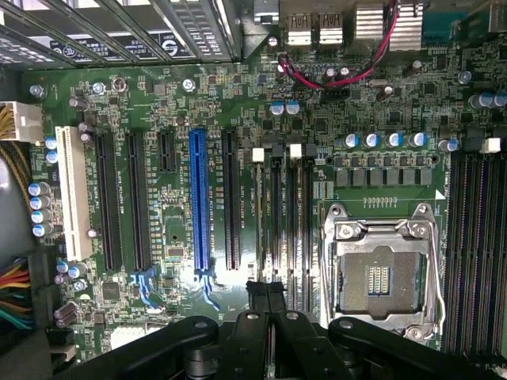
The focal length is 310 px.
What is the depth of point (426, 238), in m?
0.200
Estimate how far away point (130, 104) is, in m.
0.201
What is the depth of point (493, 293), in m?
0.203
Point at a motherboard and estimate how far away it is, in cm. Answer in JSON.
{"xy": [231, 174], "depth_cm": 20.1}
